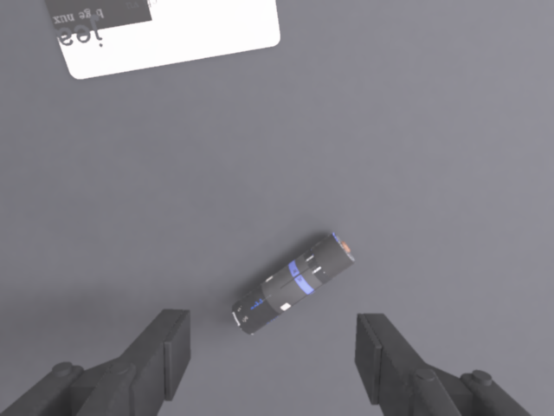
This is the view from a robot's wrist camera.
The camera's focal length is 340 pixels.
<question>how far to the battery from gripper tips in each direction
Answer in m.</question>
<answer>Right 0.009 m, up 0.011 m and forward 0.029 m.</answer>
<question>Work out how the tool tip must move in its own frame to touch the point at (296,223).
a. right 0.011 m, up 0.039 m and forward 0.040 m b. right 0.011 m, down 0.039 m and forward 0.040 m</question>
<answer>a.</answer>
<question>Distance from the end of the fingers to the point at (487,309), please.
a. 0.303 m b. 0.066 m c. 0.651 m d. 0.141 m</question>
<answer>d.</answer>
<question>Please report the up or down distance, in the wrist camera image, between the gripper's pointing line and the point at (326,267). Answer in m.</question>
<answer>Up 0.020 m.</answer>
